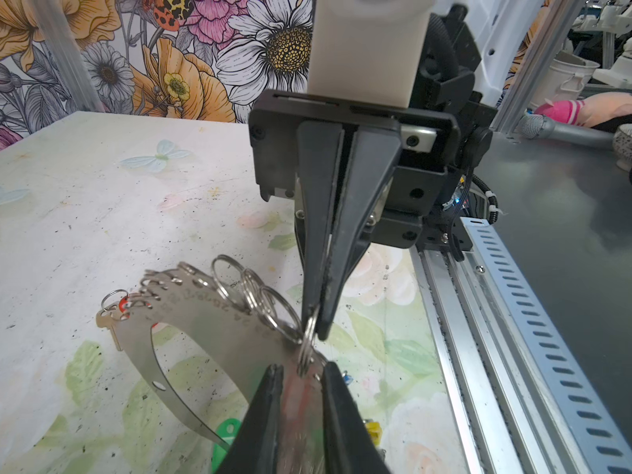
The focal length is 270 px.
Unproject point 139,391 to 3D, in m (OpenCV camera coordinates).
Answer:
(-0.145, 0.118, 0.215)

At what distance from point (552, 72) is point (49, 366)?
3.332 feet

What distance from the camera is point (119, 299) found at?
0.271 meters

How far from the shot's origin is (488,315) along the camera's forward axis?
29.3 cm

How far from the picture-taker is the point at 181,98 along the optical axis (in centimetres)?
64.2

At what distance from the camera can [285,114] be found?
0.390ft

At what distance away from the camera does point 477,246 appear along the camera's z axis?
364mm

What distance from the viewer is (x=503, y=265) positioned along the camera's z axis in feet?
1.132

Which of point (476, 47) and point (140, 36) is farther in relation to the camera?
point (140, 36)

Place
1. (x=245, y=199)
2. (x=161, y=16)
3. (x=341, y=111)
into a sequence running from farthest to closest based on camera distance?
(x=161, y=16) > (x=245, y=199) > (x=341, y=111)

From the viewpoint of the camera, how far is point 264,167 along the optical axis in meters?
0.145

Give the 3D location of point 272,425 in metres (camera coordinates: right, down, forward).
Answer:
(-0.011, 0.045, 0.070)

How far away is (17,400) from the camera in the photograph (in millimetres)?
203

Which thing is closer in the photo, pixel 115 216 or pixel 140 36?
pixel 115 216

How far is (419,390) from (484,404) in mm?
54

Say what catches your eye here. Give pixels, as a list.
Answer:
- keyring (220, 328)

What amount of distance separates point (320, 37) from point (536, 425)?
0.303 metres

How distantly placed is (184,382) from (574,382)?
0.341m
